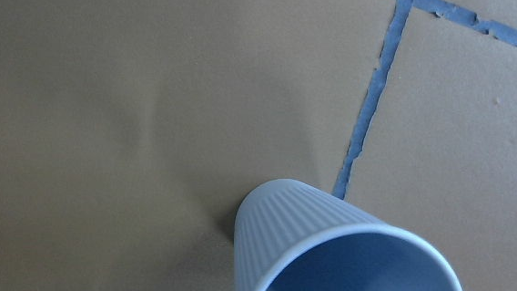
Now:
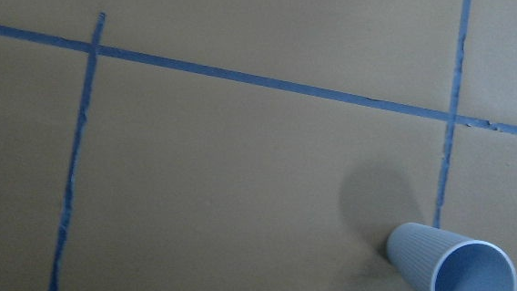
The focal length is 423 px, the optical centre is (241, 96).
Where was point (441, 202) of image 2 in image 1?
[359, 152]
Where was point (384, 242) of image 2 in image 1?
[234, 208]
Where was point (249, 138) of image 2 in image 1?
out of view
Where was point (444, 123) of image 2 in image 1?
[391, 2]
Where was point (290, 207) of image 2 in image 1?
[48, 113]
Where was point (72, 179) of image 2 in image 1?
out of view
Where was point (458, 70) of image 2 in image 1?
out of view
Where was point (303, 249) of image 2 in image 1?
[66, 199]
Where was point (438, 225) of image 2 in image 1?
[343, 193]
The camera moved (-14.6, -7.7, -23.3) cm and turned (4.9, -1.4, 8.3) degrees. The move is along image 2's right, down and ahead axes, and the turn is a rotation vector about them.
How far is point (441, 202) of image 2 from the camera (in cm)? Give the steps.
Match in image 1: (359, 152)
Lens distortion: small
With the camera's turn undone = (359, 152) rotated by (-4.9, 1.4, -8.3) degrees = (382, 171)
Parallax in x = 382 - 441 = -59 px
Pixels from centre = 382 - 241 = 141 px
Depth = (focal length × move right - pixels from centre × move ahead) / parallax = (423 × (-14.6) - 141 × (-23.3)) / (-59) = (-6175.8 - (-3285.3)) / (-59) = -2890.5 / (-59) = 49.0 cm
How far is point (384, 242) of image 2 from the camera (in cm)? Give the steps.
Match in image 1: (234, 208)
Lens distortion: small
With the camera's turn undone = (234, 208) rotated by (-4.9, 1.4, -8.3) degrees = (264, 247)
Parallax in x = 264 - 384 = -120 px
Pixels from centre = 264 - 241 = 23 px
Depth = (focal length × move right - pixels from centre × move ahead) / parallax = (423 × (-14.6) - 23 × (-23.3)) / (-120) = (-6175.8 - (-535.9)) / (-120) = -5639.9 / (-120) = 47.0 cm
